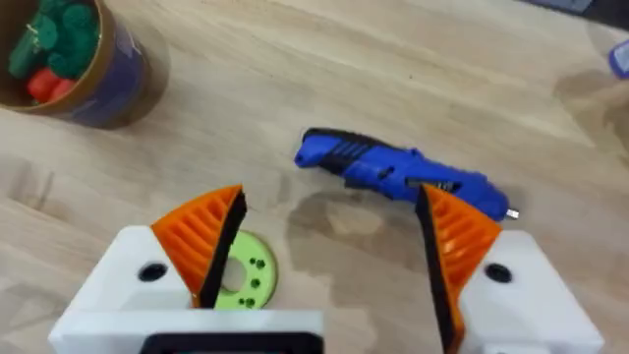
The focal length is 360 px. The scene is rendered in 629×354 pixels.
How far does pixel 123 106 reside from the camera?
1.252ft

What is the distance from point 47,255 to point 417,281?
1.316ft

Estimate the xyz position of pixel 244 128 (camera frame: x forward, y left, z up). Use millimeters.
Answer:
(398, 83, 48)

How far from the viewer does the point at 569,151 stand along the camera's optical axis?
1.192 feet

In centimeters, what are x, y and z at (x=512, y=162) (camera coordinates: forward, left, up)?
(36.7, -19.8, 1.0)

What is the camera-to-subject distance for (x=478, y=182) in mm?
302

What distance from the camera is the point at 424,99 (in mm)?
385

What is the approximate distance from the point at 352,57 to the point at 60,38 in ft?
0.91

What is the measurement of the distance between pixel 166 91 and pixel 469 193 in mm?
339

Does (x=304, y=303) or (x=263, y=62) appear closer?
(x=304, y=303)

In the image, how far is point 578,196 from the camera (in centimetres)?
35.6

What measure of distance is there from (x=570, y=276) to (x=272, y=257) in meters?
0.29

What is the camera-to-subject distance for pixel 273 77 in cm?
40.4

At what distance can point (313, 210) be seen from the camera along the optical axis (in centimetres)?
37.8

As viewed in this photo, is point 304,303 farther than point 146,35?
No

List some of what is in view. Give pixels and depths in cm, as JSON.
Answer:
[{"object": "blue screwdriver", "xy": [394, 169], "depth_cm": 31.3}, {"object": "lime-green disc", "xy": [241, 275], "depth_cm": 37.0}]

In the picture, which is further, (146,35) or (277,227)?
(146,35)

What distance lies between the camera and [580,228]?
35.1cm
